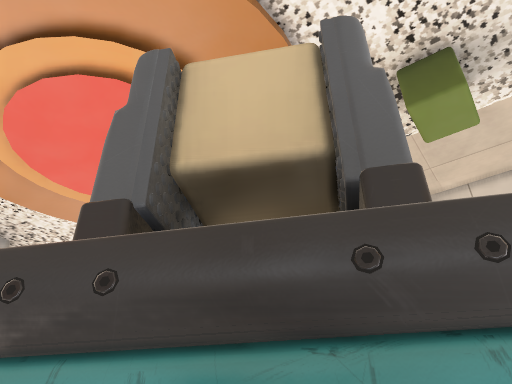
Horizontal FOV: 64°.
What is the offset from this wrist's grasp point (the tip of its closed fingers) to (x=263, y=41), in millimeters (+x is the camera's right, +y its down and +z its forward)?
(5, -67, 147)

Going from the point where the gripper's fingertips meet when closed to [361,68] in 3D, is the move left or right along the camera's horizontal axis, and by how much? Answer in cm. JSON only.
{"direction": "right", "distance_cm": 2.4}

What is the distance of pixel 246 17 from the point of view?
259mm

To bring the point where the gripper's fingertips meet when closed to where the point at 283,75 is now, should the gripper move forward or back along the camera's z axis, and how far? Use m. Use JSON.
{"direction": "back", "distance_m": 0.020}

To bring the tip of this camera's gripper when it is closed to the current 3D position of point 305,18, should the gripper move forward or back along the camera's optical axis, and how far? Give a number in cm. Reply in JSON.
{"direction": "forward", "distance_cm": 14.2}

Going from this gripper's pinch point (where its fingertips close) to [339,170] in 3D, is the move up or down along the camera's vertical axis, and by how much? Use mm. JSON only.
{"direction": "down", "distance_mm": 28}

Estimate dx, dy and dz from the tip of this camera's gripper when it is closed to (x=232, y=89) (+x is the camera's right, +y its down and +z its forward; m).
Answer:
(-0.006, 0.006, -0.019)

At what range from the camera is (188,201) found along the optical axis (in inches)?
4.35

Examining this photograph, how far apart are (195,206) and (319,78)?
0.152 ft

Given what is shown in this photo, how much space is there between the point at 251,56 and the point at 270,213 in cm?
4.4

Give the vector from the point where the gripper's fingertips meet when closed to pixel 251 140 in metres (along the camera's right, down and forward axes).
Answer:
(-0.001, 0.021, -0.030)

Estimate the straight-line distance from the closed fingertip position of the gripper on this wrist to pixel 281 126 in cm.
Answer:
3.5

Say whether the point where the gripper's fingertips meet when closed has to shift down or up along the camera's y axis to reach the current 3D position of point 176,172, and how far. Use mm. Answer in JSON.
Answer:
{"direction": "down", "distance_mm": 28}

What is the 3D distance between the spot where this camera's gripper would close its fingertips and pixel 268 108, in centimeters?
2.8

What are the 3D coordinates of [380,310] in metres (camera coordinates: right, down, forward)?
(0.018, 0.017, 0.058)

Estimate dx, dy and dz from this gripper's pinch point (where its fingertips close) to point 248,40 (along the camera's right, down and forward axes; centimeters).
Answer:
(-0.5, -6.7, 14.6)

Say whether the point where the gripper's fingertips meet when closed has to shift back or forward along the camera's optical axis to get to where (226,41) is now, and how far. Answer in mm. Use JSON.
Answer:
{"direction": "forward", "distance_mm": 147}

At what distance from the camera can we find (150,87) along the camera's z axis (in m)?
0.106

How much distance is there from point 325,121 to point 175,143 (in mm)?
37

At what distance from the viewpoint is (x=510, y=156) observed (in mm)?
1569
